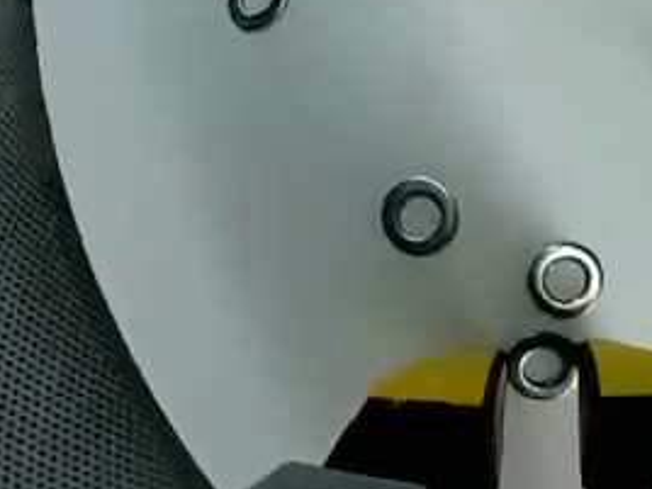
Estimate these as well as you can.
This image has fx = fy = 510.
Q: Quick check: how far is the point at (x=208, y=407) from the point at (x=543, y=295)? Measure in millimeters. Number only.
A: 106
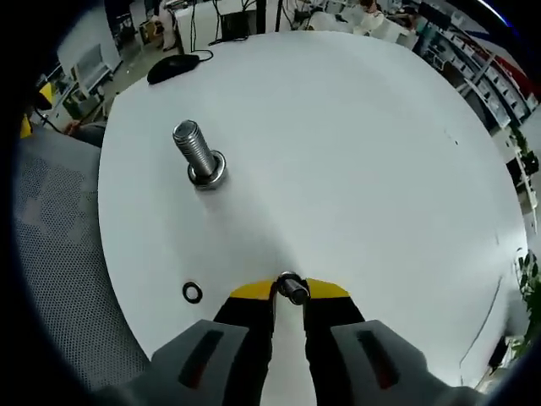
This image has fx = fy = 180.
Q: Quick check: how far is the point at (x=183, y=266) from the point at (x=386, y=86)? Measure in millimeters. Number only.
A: 414
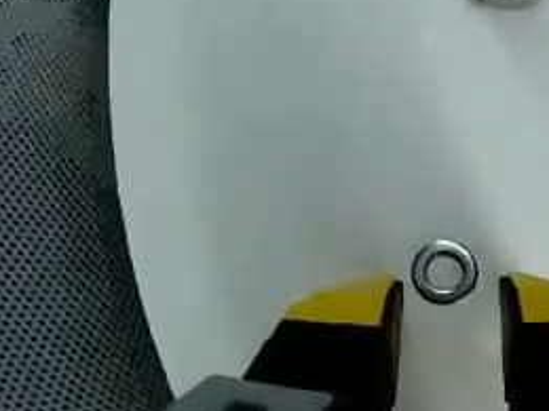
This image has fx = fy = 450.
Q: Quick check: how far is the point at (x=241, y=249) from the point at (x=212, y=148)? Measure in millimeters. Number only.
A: 37
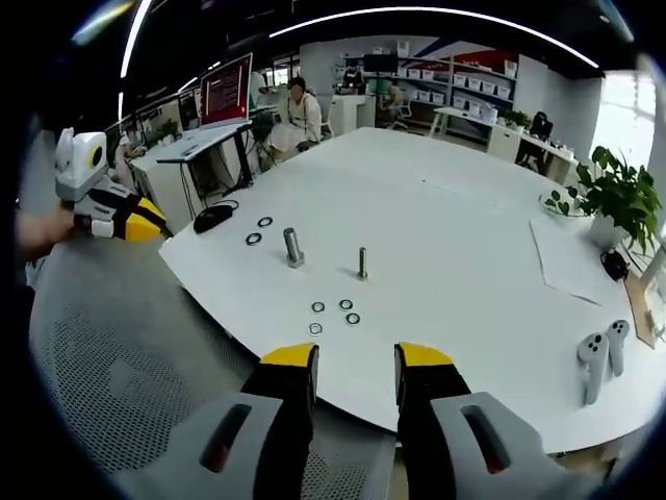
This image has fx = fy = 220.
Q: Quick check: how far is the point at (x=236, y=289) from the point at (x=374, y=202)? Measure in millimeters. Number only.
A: 349
